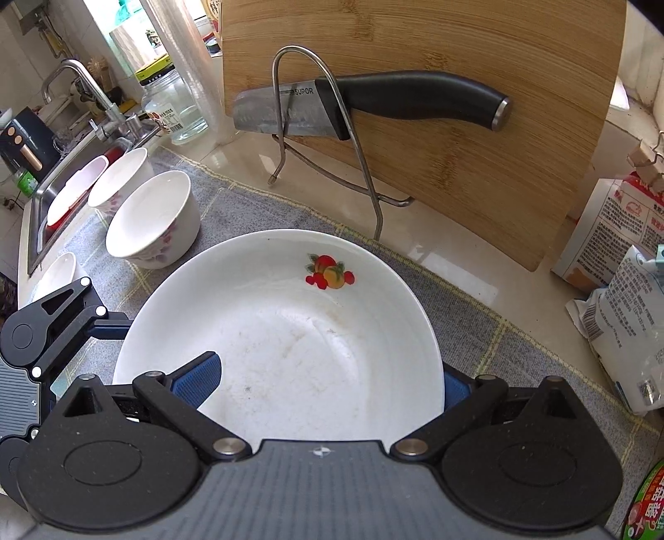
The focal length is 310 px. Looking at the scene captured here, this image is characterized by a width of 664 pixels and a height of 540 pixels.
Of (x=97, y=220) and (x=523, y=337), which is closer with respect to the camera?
(x=523, y=337)

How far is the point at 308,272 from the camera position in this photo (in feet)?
0.533

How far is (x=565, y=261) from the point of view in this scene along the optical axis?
0.173 m

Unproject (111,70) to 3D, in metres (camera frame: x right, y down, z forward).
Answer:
(-0.686, -0.701, 0.645)

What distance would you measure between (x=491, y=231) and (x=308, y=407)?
138 millimetres

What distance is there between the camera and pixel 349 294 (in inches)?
6.01

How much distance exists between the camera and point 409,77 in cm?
12.6

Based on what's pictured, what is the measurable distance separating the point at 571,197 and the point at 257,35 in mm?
281

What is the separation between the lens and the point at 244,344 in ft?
0.530

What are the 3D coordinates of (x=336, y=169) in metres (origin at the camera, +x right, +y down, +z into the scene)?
(0.016, -0.118, 0.300)

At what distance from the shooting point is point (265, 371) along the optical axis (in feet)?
0.499

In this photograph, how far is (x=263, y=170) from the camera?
13.02 inches

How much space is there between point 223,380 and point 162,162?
0.412 meters

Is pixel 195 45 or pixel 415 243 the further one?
pixel 195 45

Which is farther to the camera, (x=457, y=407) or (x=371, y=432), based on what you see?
(x=371, y=432)

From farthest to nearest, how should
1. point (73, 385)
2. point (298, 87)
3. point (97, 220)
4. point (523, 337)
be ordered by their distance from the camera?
point (97, 220)
point (298, 87)
point (523, 337)
point (73, 385)

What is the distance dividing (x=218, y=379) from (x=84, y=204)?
22.73 inches

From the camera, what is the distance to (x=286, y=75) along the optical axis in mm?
214

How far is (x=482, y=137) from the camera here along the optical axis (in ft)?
0.439

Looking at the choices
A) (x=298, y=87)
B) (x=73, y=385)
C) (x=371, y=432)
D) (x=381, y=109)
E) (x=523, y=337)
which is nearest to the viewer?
(x=73, y=385)

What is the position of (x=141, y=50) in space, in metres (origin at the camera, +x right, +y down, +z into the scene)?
(-0.315, -0.413, 0.354)

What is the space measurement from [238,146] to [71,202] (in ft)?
1.858

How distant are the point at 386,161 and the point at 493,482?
0.632 ft
